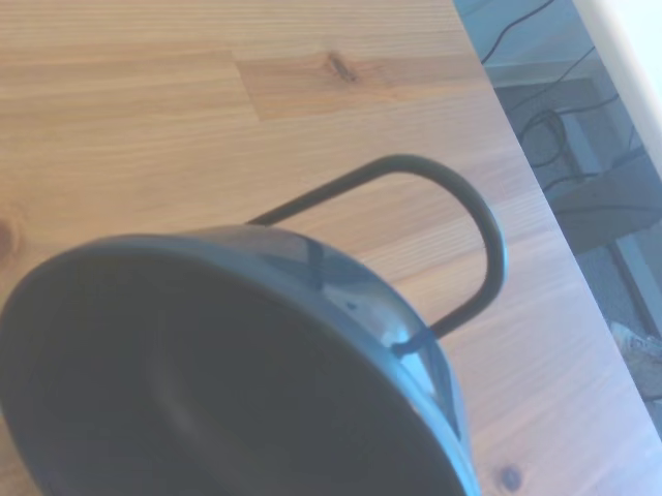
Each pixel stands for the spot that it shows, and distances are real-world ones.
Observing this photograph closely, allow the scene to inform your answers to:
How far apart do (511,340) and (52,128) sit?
24.0 cm

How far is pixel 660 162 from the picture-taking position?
0.496 metres

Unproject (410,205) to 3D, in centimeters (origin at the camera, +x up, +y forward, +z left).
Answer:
(2.4, 33.0, -4.2)

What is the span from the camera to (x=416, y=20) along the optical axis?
1.261 ft

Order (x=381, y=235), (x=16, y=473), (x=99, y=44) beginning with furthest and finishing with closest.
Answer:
(x=381, y=235) > (x=99, y=44) > (x=16, y=473)

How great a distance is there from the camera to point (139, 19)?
0.916 feet

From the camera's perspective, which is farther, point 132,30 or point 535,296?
point 535,296

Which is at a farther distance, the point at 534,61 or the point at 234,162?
the point at 534,61

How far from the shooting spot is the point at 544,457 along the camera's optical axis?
32.1 cm

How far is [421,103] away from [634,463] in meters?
0.233

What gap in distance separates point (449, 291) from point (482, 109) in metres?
0.130

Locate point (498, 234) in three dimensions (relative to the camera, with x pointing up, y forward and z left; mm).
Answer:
(4, 147, -39)

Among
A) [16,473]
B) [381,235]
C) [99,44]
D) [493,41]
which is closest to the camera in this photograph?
[16,473]

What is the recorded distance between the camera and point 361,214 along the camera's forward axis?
31.1cm

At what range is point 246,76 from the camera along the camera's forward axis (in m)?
0.301

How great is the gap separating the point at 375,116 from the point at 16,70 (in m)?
0.172

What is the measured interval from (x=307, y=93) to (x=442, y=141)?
87mm

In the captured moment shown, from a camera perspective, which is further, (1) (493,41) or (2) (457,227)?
(1) (493,41)

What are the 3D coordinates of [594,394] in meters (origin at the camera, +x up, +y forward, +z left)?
(-0.079, 0.356, -0.147)

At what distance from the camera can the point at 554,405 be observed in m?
0.337

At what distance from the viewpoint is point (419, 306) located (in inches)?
12.23

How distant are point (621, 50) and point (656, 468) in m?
0.308

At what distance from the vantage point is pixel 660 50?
502mm
